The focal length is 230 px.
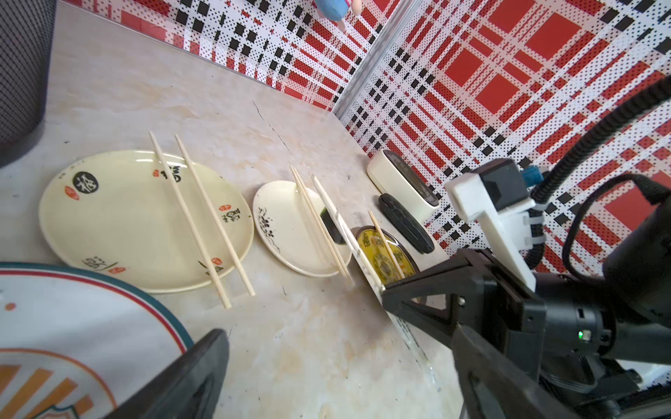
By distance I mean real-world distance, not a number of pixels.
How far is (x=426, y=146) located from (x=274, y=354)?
659 millimetres

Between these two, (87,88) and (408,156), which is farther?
(408,156)

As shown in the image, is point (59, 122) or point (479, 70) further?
point (479, 70)

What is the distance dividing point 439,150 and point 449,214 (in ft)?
0.57

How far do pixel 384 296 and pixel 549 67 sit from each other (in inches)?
25.83

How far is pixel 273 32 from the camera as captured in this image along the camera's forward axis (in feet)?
1.88

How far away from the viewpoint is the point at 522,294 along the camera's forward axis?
165mm

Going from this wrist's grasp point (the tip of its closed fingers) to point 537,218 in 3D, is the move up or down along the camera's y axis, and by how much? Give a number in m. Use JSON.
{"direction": "up", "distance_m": 0.042}

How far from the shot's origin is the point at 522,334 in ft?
0.50

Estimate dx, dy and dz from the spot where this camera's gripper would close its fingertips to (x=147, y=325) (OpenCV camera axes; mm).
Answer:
(-127, 23, 60)

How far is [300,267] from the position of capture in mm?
269

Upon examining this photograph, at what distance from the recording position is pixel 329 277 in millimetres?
303

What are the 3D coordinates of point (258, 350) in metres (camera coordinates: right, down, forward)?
(-0.067, 0.112, 0.197)

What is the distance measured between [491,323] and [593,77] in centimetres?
62.4

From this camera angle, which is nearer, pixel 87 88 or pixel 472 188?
pixel 472 188

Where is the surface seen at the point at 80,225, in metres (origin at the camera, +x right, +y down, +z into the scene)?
(-0.189, 0.013, 0.173)

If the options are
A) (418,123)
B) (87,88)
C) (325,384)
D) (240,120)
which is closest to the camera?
(325,384)

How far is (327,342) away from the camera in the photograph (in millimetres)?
243

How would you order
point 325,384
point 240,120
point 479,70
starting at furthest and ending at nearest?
1. point 479,70
2. point 240,120
3. point 325,384

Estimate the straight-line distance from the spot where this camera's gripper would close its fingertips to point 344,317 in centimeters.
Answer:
19.5

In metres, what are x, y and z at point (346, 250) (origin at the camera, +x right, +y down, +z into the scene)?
(0.011, 0.058, 0.338)

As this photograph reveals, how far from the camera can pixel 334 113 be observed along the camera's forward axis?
857 mm

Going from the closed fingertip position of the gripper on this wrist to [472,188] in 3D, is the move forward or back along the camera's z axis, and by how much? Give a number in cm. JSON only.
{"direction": "forward", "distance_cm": 7.8}

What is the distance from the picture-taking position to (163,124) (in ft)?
0.98

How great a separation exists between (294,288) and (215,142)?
22.6 cm

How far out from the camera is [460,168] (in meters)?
0.65

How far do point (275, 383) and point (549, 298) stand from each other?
0.717 feet
